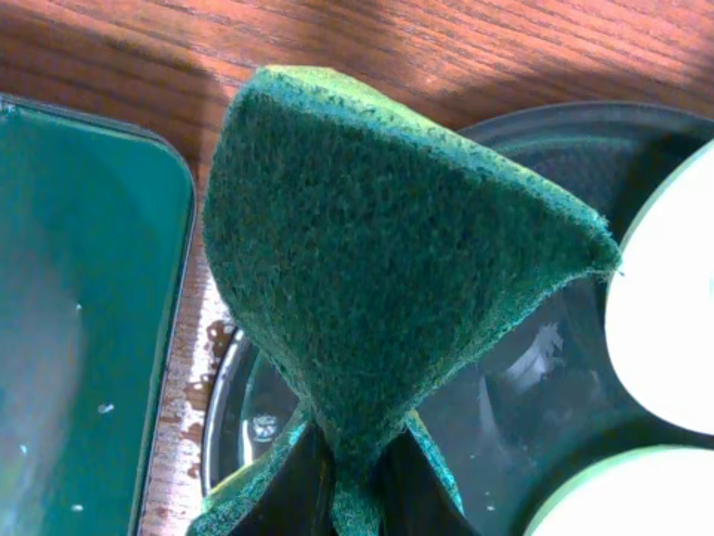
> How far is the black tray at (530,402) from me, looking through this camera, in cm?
26.6 cm.
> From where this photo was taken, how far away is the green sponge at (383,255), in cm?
7.3 cm.
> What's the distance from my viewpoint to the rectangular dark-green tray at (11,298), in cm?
21.2 cm.
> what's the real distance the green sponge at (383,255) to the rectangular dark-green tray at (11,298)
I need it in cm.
21.0 cm.
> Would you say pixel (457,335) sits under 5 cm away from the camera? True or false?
False.
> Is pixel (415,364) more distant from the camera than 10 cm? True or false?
False.
